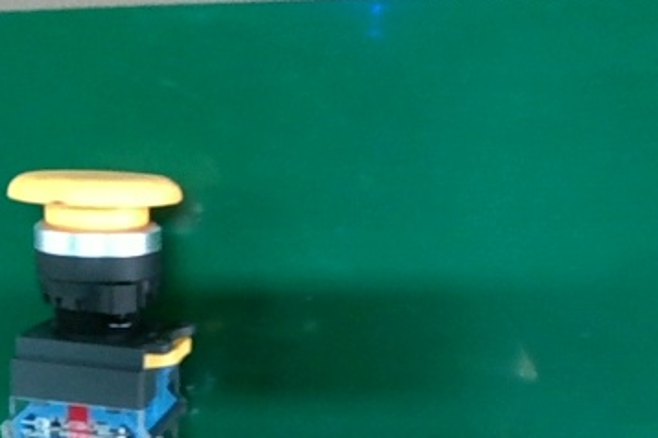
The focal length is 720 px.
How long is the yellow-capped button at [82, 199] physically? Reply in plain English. Looks like 3.7 centimetres.
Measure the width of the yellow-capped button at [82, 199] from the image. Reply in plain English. 1.4 centimetres or so.
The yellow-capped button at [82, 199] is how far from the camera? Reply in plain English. It's roughly 16.4 centimetres from the lens.
